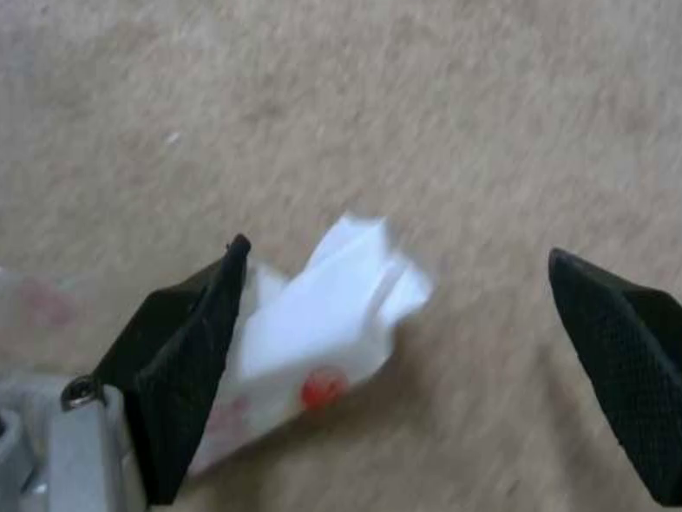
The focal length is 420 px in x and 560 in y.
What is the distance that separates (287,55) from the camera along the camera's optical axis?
242 mm

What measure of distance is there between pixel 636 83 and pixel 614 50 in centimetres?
2.8

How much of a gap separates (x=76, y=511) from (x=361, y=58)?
217 mm

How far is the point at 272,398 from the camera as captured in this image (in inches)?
5.08

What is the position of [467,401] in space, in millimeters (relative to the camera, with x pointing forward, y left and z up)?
(132, -41, -35)

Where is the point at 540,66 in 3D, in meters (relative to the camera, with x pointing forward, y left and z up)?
(0.237, -0.114, 0.082)

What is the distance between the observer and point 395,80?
0.229 m

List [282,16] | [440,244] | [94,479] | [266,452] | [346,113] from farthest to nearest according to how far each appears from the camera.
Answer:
[282,16] > [346,113] > [440,244] > [266,452] > [94,479]

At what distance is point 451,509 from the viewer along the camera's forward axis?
4.56 inches

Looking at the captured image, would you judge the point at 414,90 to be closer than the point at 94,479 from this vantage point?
No

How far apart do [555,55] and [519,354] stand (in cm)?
16.6

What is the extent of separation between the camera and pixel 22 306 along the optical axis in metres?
0.155

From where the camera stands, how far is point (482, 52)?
0.244m

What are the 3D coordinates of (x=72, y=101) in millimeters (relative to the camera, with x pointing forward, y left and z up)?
(222, 135, 58)

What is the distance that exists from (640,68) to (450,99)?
11.9cm

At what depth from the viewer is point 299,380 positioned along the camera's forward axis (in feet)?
0.423

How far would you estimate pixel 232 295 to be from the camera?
0.118m

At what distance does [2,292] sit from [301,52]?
16.4 cm

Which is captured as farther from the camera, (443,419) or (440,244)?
(440,244)

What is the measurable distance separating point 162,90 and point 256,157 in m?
0.068

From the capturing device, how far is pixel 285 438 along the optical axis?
0.420 ft

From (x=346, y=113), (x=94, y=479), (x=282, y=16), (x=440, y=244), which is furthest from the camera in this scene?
(x=282, y=16)

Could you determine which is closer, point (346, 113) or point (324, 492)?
point (324, 492)
